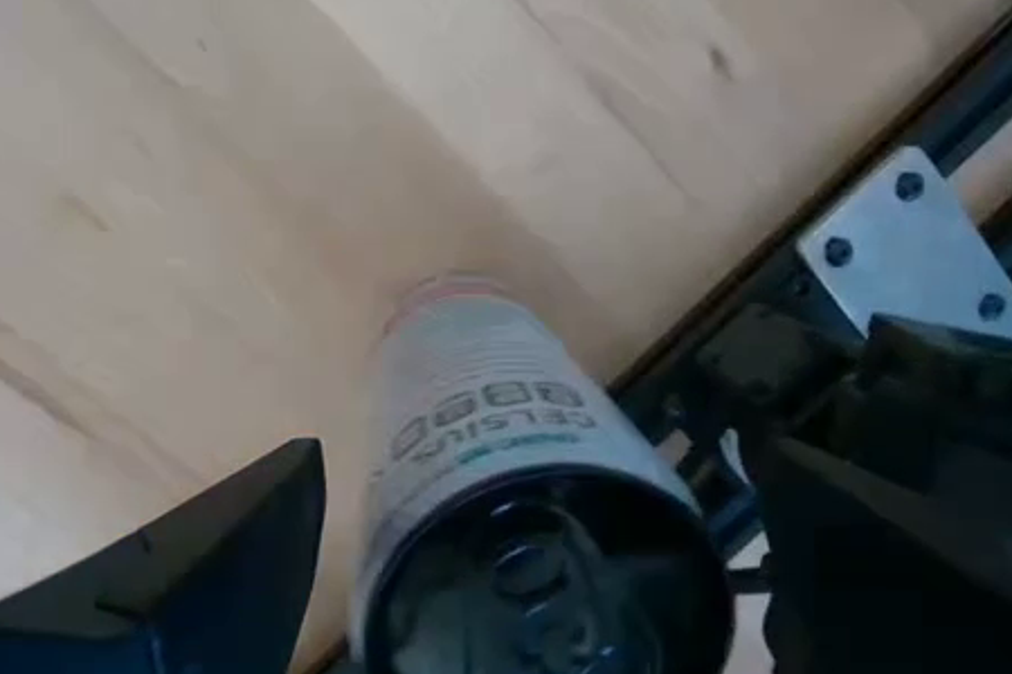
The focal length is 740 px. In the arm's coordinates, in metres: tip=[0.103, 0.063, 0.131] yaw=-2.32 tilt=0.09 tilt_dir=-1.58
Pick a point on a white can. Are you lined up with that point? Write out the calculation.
White can: at (525, 540)
Where the gripper would land: (558, 470)
Gap right in the image ≈ -0.007 m
Gap up in the image ≈ -0.005 m
Image right, in the arm's axes = (cos(yaw), sin(yaw)) = (cos(-2.32), sin(-2.32)) = (-0.681, -0.732)
Image up, in the arm's axes = (-sin(yaw), cos(yaw)) = (0.732, -0.681)
Move = gap right · image right + gap up · image up = -0.007 · (-0.681, -0.732) + (-0.005) · (0.732, -0.681) = (0.001, 0.009) m
Goal = tip + move = (0.103, 0.063) + (0.001, 0.009) = (0.104, 0.072) m
Distance to move = √(0.001² + 0.009²) = 0.009 m
Lined up (within 0.02 m)? 0.009 < 0.02, so yes
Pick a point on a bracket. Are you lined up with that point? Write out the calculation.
Bracket: at (896, 248)
Where the gripper would land: (558, 470)
Gap right in the image ≈ 0.121 m
Gap up in the image ≈ 0.013 m
Image right, in the arm's axes = (cos(yaw), sin(yaw)) = (cos(-2.32), sin(-2.32)) = (-0.681, -0.732)
Image up, in the arm's axes = (-sin(yaw), cos(yaw)) = (0.732, -0.681)
Move = gap right · image right + gap up · image up = 0.121 · (-0.681, -0.732) + 0.013 · (0.732, -0.681) = (-0.073, -0.097) m
Goal = tip + move = (0.103, 0.063) + (-0.073, -0.097) = (0.030, -0.034) m
Distance to move = √((-0.073)² + (-0.097)²) = 0.121 m
Lined up (within 0.02 m)? 0.121 ≥ 0.02, so no
